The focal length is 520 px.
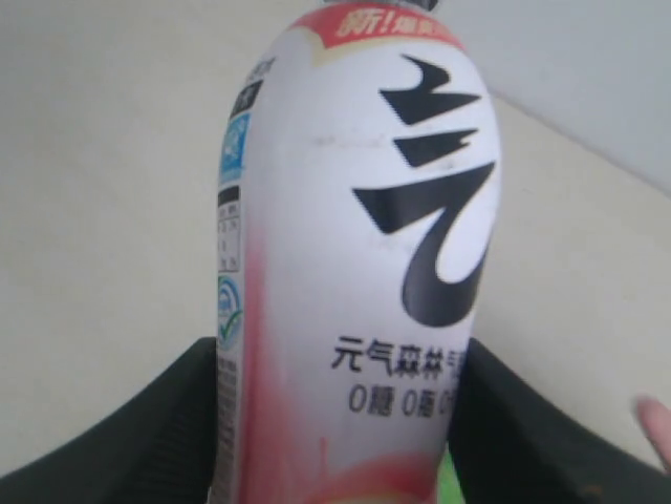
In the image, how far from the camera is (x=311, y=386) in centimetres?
8.1

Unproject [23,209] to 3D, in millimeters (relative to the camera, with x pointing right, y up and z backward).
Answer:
(-255, 17, -429)

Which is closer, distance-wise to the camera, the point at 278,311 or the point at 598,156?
the point at 278,311

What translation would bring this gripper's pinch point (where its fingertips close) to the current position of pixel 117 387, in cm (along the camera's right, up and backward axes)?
(-15.3, -8.0, -25.1)

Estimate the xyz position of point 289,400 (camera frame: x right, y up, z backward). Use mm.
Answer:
(-7, -28, -84)

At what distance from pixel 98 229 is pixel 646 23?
418 mm

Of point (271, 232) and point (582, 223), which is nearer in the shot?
point (271, 232)

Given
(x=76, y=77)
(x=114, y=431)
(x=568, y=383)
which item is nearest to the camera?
(x=114, y=431)

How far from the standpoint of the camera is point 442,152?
0.278 ft

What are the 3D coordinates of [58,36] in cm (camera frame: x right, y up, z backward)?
(-26.9, 18.9, -50.8)

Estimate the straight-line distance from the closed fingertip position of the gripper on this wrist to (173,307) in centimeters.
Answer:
30.3

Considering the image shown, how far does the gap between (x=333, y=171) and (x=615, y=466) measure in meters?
0.06

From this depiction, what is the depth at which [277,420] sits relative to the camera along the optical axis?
8.1 cm

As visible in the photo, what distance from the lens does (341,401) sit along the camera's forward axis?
8.1cm

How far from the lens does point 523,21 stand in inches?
15.00

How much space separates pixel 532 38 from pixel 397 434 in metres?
0.38

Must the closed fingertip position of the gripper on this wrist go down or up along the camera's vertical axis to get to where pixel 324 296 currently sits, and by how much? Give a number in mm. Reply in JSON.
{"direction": "up", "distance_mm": 21}

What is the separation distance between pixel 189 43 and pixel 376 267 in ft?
1.61

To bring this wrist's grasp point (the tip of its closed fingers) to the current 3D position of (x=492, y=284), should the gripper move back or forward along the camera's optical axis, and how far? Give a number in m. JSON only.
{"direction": "forward", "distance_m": 0.286}

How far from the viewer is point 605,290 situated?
15.93 inches

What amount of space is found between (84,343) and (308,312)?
0.36 m

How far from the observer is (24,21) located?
516mm

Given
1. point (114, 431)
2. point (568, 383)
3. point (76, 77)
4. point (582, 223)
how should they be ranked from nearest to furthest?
point (114, 431), point (568, 383), point (582, 223), point (76, 77)

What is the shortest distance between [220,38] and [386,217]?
1.589ft

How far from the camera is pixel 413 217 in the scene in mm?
82

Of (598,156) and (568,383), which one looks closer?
(568,383)

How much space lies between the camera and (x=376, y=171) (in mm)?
82
